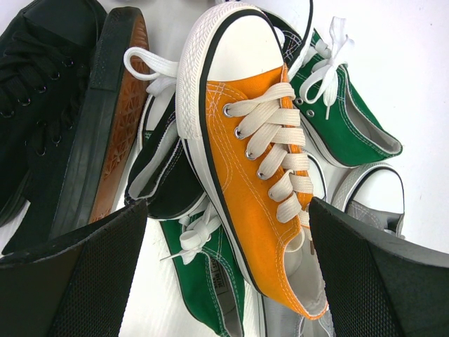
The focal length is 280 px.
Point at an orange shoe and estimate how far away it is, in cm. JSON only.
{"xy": [237, 119], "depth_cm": 18.3}
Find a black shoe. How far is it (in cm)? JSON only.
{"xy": [78, 152], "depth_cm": 20.6}
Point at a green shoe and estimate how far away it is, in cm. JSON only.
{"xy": [344, 128], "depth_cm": 28.6}
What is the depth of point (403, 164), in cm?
36.4
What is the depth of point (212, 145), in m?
0.188
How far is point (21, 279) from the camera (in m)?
0.061
